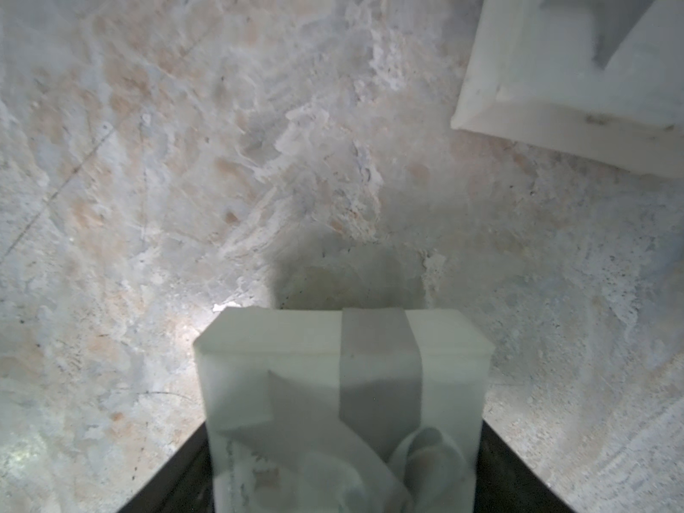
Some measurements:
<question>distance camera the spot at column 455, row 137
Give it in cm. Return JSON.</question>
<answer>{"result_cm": 10.6}</answer>
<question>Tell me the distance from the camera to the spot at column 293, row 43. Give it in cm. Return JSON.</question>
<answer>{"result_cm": 10.0}</answer>
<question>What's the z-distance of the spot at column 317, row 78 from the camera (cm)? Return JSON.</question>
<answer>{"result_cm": 10.2}</answer>
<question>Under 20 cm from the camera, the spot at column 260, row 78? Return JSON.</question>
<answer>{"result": true}</answer>
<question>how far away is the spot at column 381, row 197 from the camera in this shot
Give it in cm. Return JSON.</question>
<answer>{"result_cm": 10.9}</answer>
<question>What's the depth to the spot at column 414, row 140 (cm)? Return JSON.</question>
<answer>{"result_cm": 10.6}</answer>
